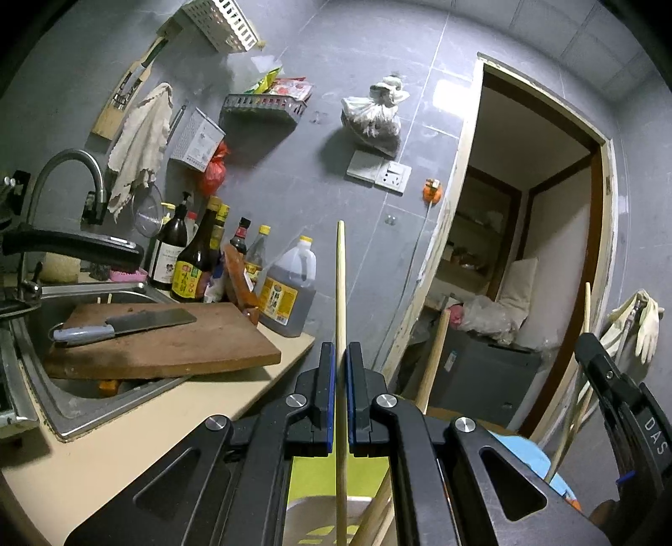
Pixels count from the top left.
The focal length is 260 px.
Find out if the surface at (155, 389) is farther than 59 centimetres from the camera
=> no
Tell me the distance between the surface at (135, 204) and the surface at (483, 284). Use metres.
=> 2.203 metres
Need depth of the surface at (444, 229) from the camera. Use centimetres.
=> 68.5 centimetres
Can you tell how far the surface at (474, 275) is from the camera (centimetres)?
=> 187.8 centimetres
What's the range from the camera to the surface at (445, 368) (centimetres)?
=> 111.2 centimetres
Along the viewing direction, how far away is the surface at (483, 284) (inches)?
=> 73.3 inches
